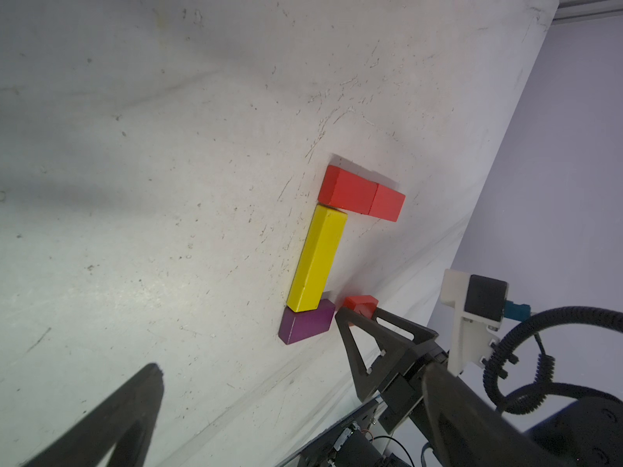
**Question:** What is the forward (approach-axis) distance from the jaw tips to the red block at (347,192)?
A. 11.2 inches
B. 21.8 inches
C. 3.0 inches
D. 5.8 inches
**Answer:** D. 5.8 inches

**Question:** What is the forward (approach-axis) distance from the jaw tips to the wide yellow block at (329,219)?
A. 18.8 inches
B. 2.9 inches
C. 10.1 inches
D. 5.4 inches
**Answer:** D. 5.4 inches

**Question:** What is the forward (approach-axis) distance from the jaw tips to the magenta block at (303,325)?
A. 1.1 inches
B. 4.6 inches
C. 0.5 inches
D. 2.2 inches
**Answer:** B. 4.6 inches

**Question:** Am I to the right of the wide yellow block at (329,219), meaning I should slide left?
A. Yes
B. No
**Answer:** B. No

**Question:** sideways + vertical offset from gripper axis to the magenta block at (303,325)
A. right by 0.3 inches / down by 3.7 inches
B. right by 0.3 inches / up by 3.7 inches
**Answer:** A. right by 0.3 inches / down by 3.7 inches

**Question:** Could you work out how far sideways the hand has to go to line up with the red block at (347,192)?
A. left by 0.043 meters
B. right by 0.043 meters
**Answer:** B. right by 0.043 meters

